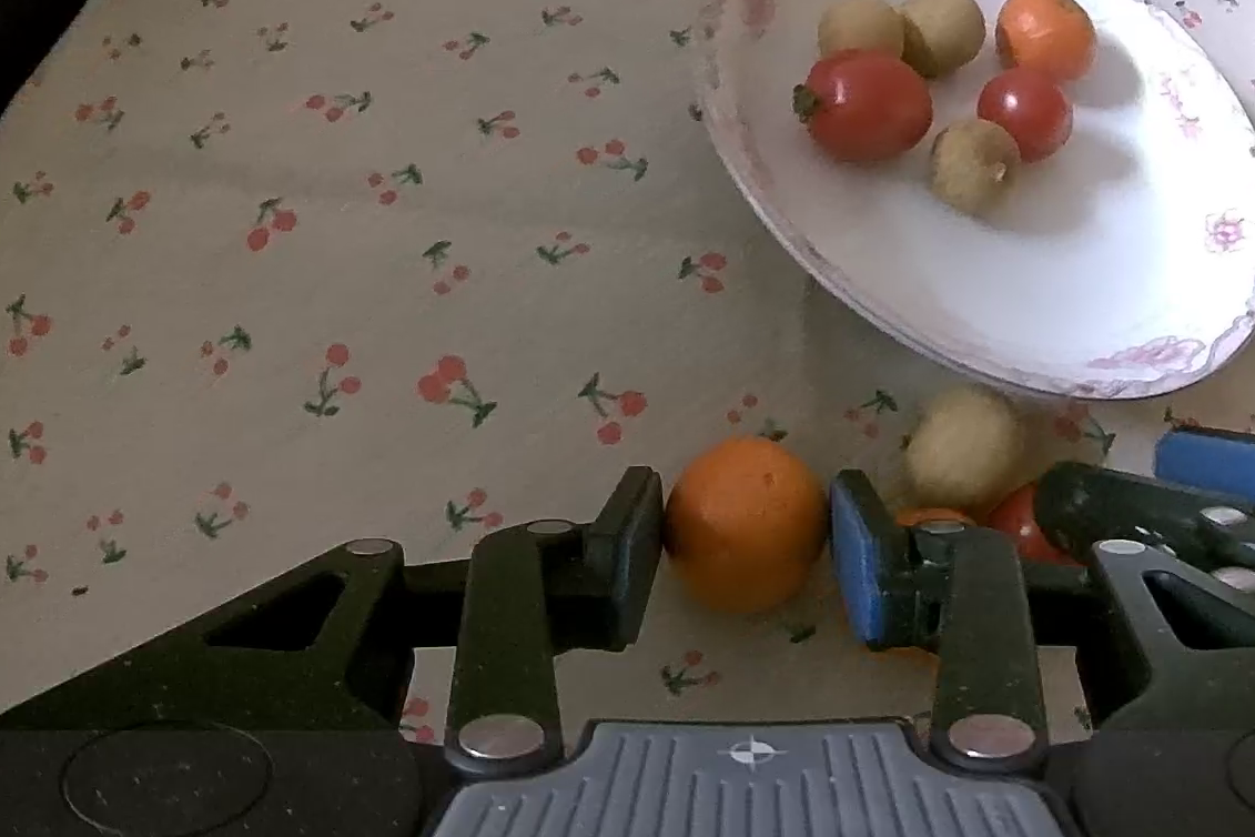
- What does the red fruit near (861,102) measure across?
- around 34 millimetres
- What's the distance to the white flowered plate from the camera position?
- around 232 millimetres
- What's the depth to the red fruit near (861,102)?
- around 211 millimetres
